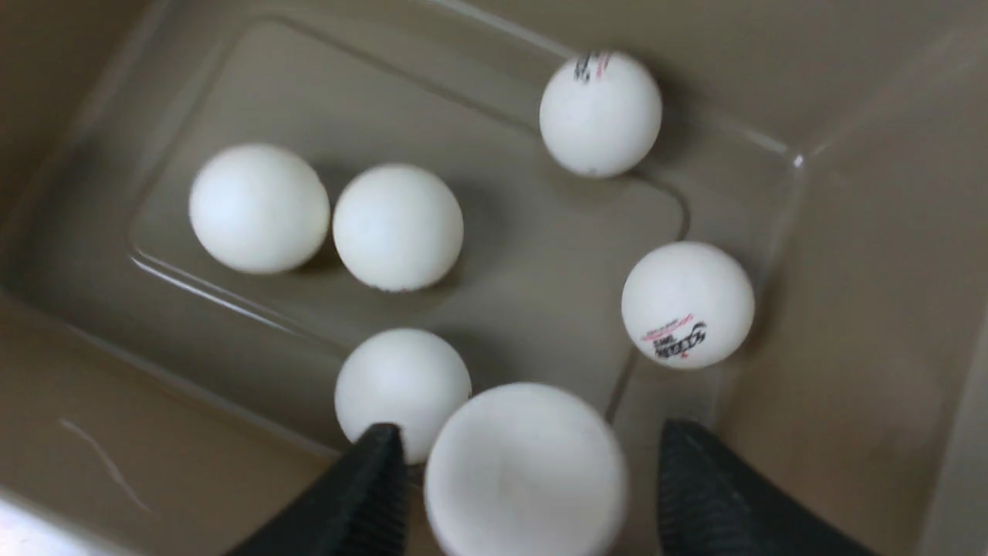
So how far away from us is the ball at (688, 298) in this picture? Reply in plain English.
Depth: 0.204 m.

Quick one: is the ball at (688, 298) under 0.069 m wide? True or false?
True

